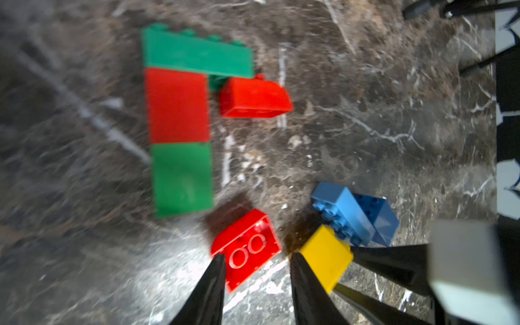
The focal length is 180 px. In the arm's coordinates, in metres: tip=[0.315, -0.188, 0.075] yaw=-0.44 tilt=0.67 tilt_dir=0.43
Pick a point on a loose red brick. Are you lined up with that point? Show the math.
Loose red brick: pixel (247, 250)
Going straight down, the gripper lands at: (229, 233)
Error right in the image ~ 0.013 m
Error up in the image ~ -0.014 m
Image right, in the arm's axes = (cos(yaw), sin(yaw)) = (cos(-0.44), sin(-0.44)) = (0.905, -0.426)
Image up, in the arm's axes = (-sin(yaw), cos(yaw)) = (0.426, 0.905)
Move = error right * image right + error up * image up = 0.013 * (0.905, -0.426) + (-0.014) * (0.426, 0.905) = (0.006, -0.018) m
New position = tip + move = (0.315, -0.188) + (0.006, -0.018) = (0.321, -0.206) m
Distance to move = sqrt(0.006**2 + (-0.018)**2) = 0.019 m
Lined up (within 0.02 m)? 0.019 < 0.02, so yes
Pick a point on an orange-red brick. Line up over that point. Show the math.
Orange-red brick: pixel (254, 96)
Going straight down, the gripper lands at: (229, 233)
Error right in the image ~ 0.012 m
Error up in the image ~ 0.090 m
Image right, in the arm's axes = (cos(yaw), sin(yaw)) = (cos(-0.44), sin(-0.44)) = (0.905, -0.426)
Image up, in the arm's axes = (-sin(yaw), cos(yaw)) = (0.426, 0.905)
Move = error right * image right + error up * image up = 0.012 * (0.905, -0.426) + 0.090 * (0.426, 0.905) = (0.049, 0.076) m
New position = tip + move = (0.315, -0.188) + (0.049, 0.076) = (0.364, -0.112) m
Distance to move = sqrt(0.049**2 + 0.076**2) = 0.090 m
Lined up before moving (within 0.02 m)? 0.090 >= 0.02, so no
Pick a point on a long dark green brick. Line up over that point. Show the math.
Long dark green brick: pixel (197, 54)
Going straight down, the gripper lands at: (229, 233)
Error right in the image ~ -0.027 m
Error up in the image ~ 0.108 m
Image right, in the arm's axes = (cos(yaw), sin(yaw)) = (cos(-0.44), sin(-0.44)) = (0.905, -0.426)
Image up, in the arm's axes = (-sin(yaw), cos(yaw)) = (0.426, 0.905)
Move = error right * image right + error up * image up = -0.027 * (0.905, -0.426) + 0.108 * (0.426, 0.905) = (0.022, 0.109) m
New position = tip + move = (0.315, -0.188) + (0.022, 0.109) = (0.337, -0.079) m
Distance to move = sqrt(0.022**2 + 0.109**2) = 0.111 m
Lined up before moving (within 0.02 m)? 0.111 >= 0.02, so no
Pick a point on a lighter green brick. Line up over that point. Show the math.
Lighter green brick: pixel (183, 178)
Going straight down, the gripper lands at: (229, 233)
Error right in the image ~ -0.033 m
Error up in the image ~ 0.040 m
Image right, in the arm's axes = (cos(yaw), sin(yaw)) = (cos(-0.44), sin(-0.44)) = (0.905, -0.426)
Image up, in the arm's axes = (-sin(yaw), cos(yaw)) = (0.426, 0.905)
Move = error right * image right + error up * image up = -0.033 * (0.905, -0.426) + 0.040 * (0.426, 0.905) = (-0.013, 0.050) m
New position = tip + move = (0.315, -0.188) + (-0.013, 0.050) = (0.302, -0.138) m
Distance to move = sqrt((-0.013)**2 + 0.050**2) = 0.052 m
Lined up before moving (within 0.02 m)? 0.052 >= 0.02, so no
